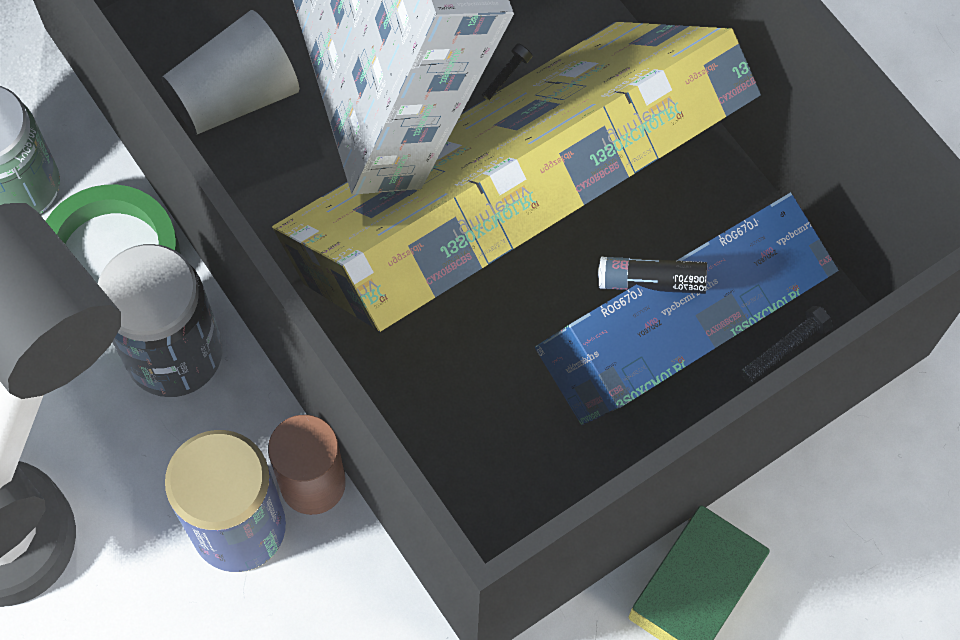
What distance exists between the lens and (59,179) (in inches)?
50.91

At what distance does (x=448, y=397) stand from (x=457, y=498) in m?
0.075

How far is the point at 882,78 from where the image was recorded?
109.0cm

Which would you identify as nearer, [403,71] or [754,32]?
[403,71]

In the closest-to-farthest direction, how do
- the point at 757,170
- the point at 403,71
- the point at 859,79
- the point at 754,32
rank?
the point at 403,71 → the point at 859,79 → the point at 754,32 → the point at 757,170

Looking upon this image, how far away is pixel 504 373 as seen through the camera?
1244 mm

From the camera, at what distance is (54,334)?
0.918 meters

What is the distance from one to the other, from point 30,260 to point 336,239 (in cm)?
26.2

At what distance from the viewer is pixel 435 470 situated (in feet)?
3.992

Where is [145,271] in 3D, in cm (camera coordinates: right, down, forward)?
(-22.2, -3.2, 114.1)

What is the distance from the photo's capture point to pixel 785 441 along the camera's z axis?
118.4cm

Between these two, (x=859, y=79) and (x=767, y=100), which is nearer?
(x=859, y=79)

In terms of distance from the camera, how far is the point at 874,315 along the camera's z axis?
3.379 ft

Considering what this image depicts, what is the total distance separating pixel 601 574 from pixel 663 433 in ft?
0.382

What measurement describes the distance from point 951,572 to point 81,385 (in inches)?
24.79

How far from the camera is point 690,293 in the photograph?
1137 mm

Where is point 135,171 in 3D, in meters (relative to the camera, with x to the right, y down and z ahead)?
(-0.261, -0.112, 1.304)

